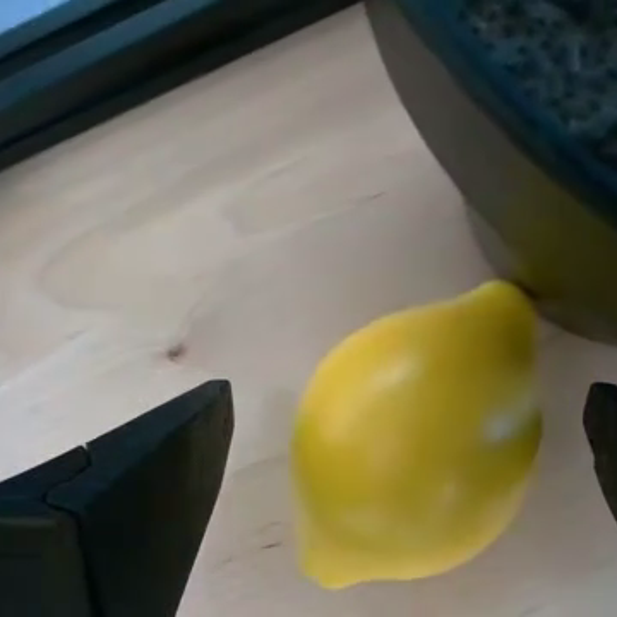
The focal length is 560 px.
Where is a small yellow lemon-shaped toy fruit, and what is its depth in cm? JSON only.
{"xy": [417, 436], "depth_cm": 10.1}
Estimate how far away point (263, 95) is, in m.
0.156
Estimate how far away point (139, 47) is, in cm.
14.4
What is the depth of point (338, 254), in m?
0.144
